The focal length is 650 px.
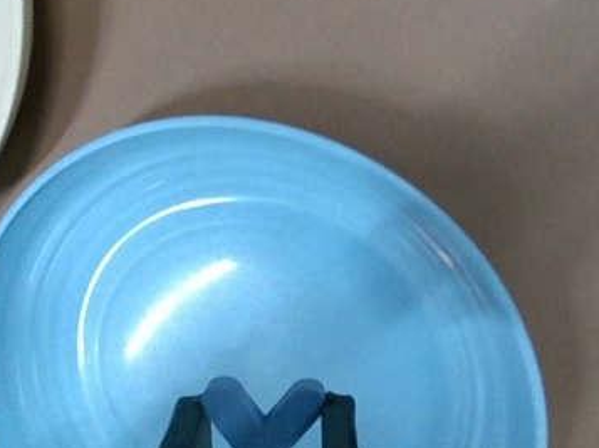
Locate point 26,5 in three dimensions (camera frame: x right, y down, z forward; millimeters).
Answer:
(-86, -69, 202)

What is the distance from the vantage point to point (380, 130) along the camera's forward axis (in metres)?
0.203

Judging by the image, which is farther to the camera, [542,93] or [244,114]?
[244,114]

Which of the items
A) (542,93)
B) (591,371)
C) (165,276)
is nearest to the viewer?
(542,93)

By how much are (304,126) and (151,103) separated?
53 mm

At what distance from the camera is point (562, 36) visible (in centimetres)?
18.4

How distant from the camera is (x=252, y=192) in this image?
208 millimetres

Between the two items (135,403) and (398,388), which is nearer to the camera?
(398,388)

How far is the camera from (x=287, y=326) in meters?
0.225

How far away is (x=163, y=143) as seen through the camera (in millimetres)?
199

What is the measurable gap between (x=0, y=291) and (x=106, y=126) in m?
0.067

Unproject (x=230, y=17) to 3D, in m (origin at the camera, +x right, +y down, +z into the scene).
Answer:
(-0.022, -0.066, 0.204)

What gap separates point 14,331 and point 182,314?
2.36 inches

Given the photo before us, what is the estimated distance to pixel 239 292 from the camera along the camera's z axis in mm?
226

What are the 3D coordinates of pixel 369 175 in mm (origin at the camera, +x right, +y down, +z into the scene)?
(20, -14, 187)

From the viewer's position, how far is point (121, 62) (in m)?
0.216

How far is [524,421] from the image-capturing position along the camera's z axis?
0.192 metres

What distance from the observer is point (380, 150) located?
0.670 ft

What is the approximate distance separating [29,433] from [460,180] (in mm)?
181

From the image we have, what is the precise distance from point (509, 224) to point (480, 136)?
29mm

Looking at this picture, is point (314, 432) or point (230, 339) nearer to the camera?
point (314, 432)

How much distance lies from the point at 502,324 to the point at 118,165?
0.127 meters

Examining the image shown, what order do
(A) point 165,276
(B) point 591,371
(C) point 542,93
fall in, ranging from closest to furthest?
(C) point 542,93
(B) point 591,371
(A) point 165,276
